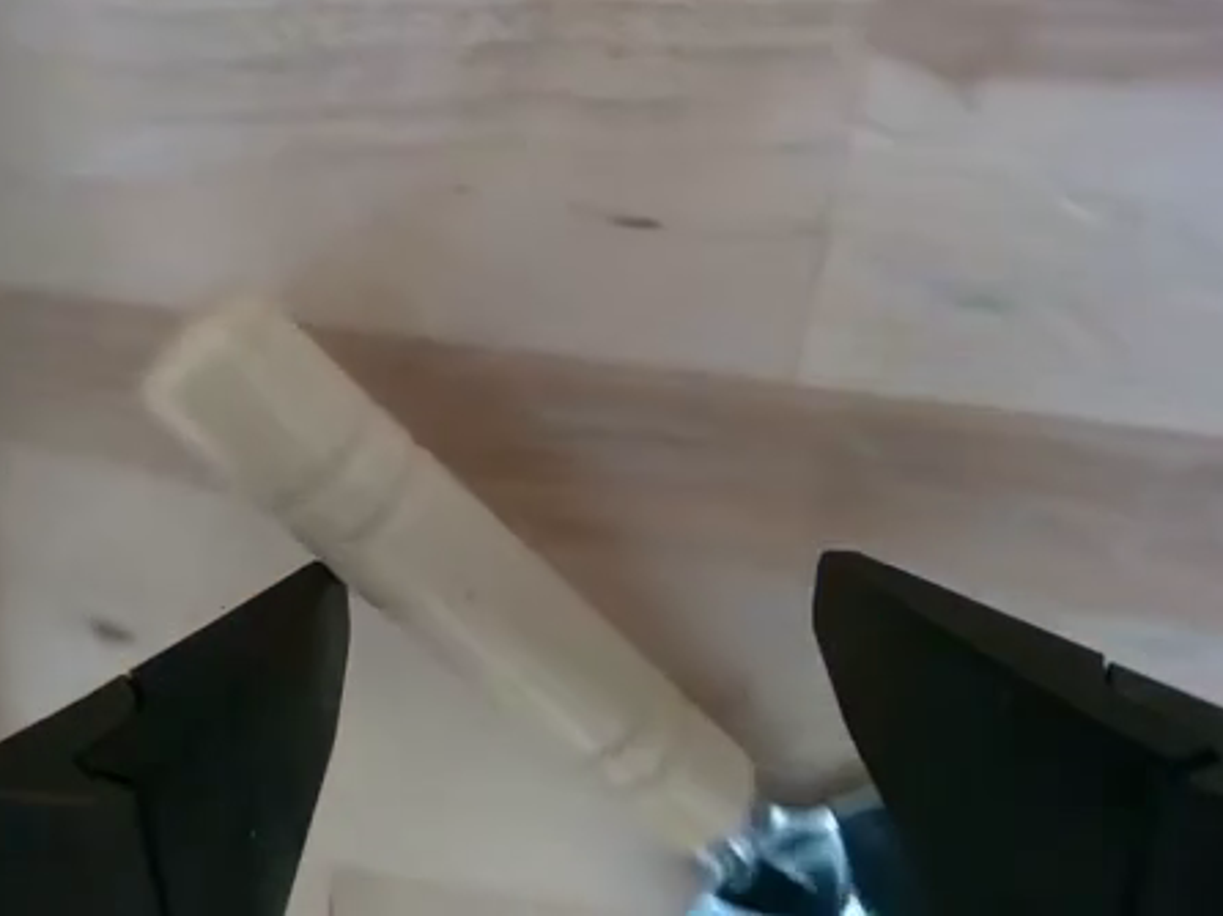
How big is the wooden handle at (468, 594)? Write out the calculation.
Real size ≈ 9.5 cm
Endpoints: (185, 333), (727, 833)
Size in the image = √((727 - 185)² + (833 - 333)²) = 737 px
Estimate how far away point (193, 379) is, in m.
0.10
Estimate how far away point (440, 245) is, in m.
0.11
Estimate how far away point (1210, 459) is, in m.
0.10
